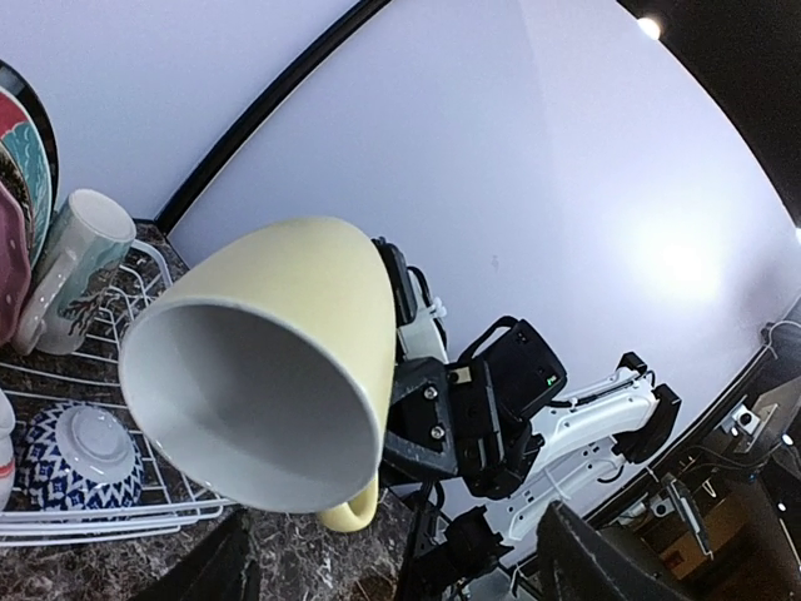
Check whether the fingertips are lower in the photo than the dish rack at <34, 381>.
yes
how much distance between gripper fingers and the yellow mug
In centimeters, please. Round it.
7cm
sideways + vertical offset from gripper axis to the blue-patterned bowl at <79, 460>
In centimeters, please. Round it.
22cm left, then 11cm down
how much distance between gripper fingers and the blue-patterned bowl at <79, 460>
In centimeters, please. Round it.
27cm
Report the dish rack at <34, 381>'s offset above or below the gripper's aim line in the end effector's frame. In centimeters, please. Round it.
11cm down
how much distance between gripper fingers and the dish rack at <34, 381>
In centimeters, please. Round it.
40cm
